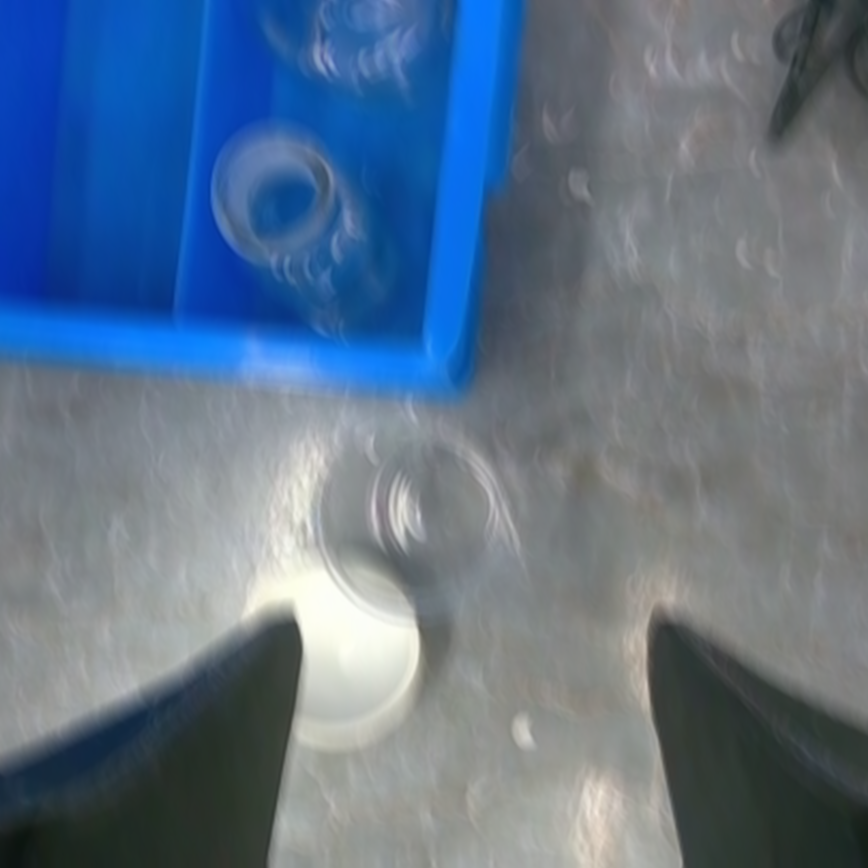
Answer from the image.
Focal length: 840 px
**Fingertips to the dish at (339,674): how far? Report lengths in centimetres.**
16.5

